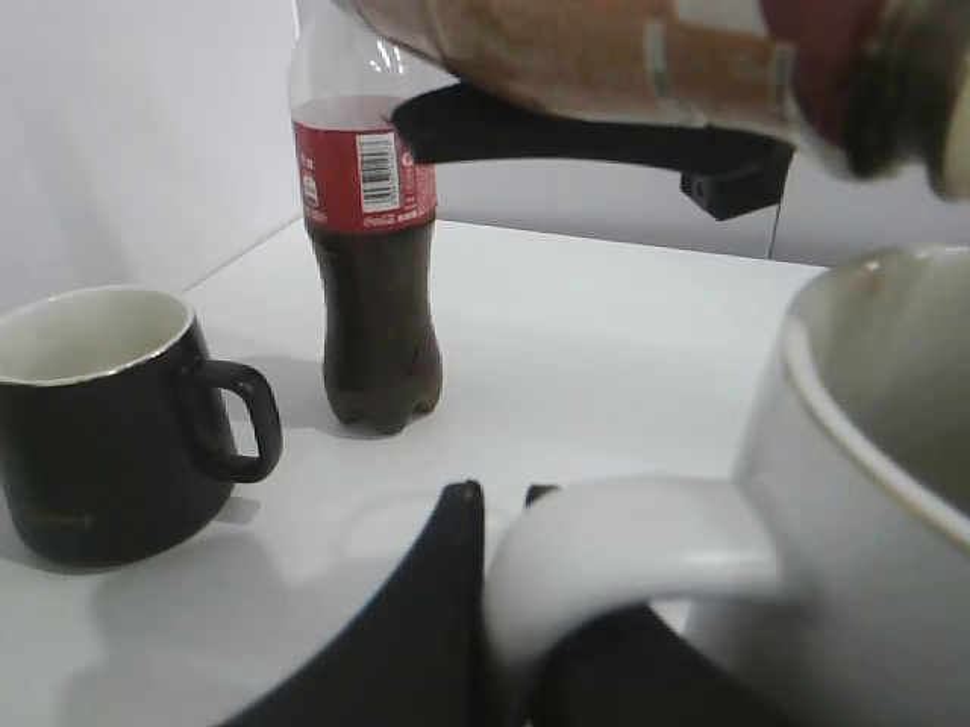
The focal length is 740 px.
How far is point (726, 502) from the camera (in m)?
0.080
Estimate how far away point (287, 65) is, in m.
0.621
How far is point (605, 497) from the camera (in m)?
0.080
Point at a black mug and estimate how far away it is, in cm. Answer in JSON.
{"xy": [112, 424], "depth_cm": 28.4}
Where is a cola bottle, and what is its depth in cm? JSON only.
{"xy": [362, 273], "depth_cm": 34.7}
